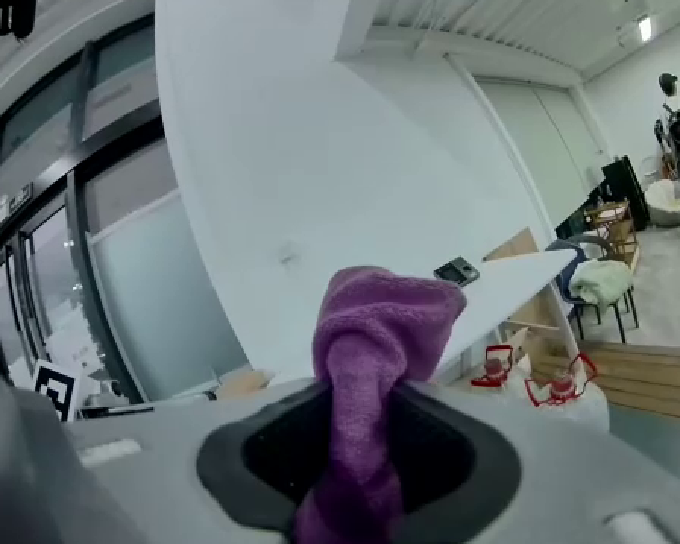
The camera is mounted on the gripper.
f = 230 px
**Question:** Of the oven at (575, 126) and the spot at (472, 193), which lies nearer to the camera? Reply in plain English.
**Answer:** No oven in view, so I can't say.

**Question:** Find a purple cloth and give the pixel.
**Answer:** (375, 332)

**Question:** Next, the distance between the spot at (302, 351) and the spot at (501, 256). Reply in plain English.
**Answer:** My estimate is 1.44 meters.

